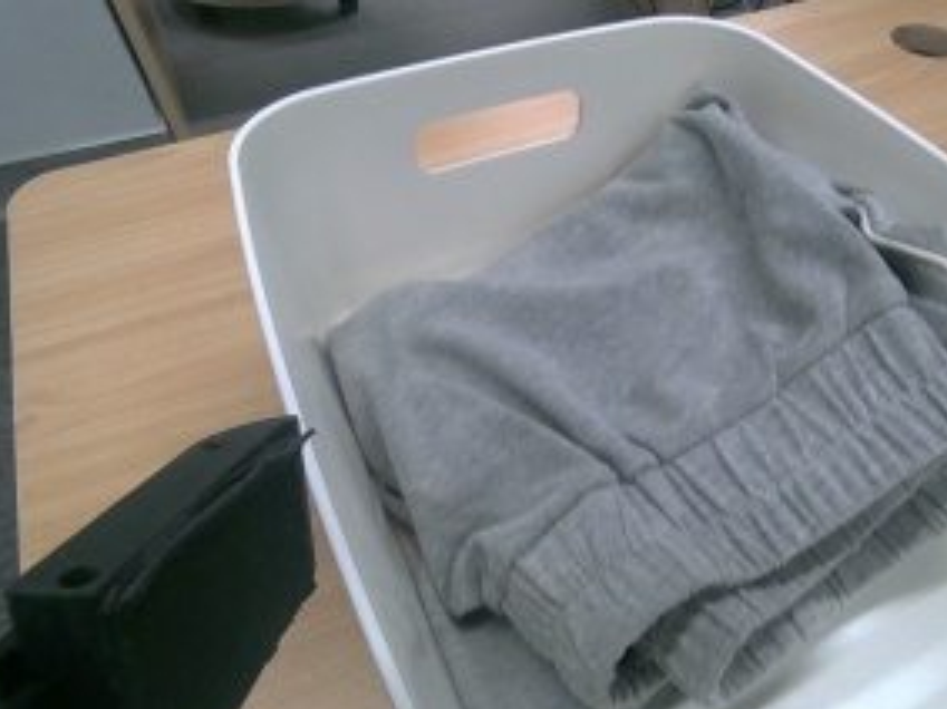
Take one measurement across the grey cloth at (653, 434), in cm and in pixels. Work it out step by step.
Physical span ≈ 16.2 cm
Edges: (426, 577), (896, 281)
Apparent span = √((896 − 426)² + (577 − 281)²) = 555 px
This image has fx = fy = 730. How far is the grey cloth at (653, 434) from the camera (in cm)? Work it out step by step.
Depth = focal length × physical span ÷ apparent span = 730 × 16.2 ÷ 555 = 21.3 cm
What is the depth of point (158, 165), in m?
0.378
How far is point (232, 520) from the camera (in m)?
0.073
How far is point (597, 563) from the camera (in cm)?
18.6
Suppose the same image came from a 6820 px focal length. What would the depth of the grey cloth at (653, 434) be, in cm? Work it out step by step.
Depth = focal length × physical span ÷ apparent span = 6820 × 16.2 ÷ 555 = 199.1 cm
